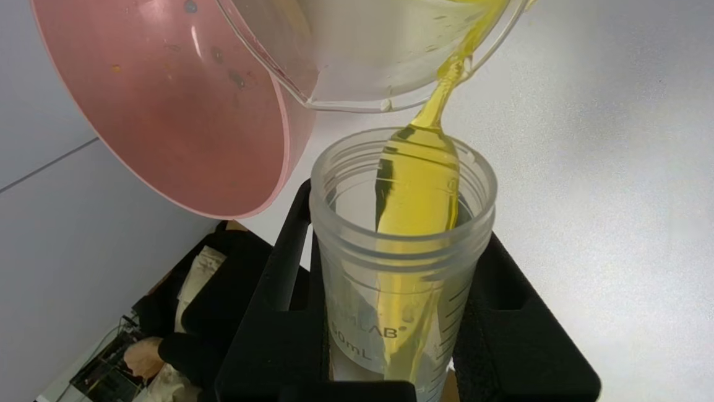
Question: I'm trying to figure out if pixel [263, 356] or pixel [135, 220] is closer to the camera. Which?
Answer: Pixel [263, 356]

Question: Is pixel [675, 172] set back farther from the camera than pixel [535, 397]? Write 1 for yes and 0 for no.
Answer: 1

Question: Need depth of pixel [252, 136] from the camera. No need to be exact.
Answer: About 10 inches

